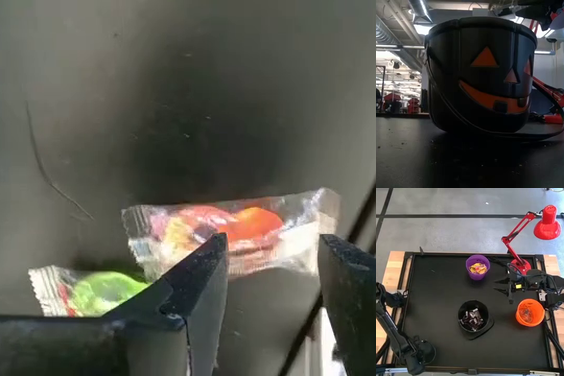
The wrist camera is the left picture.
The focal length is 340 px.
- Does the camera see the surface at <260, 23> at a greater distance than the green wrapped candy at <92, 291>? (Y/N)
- N
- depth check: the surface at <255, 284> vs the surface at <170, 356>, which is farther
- The surface at <255, 284>
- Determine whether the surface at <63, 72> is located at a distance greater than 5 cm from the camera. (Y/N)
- Y
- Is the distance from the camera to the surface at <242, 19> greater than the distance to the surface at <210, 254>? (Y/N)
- Y
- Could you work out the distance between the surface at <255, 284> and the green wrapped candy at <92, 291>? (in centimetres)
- 7.0 cm
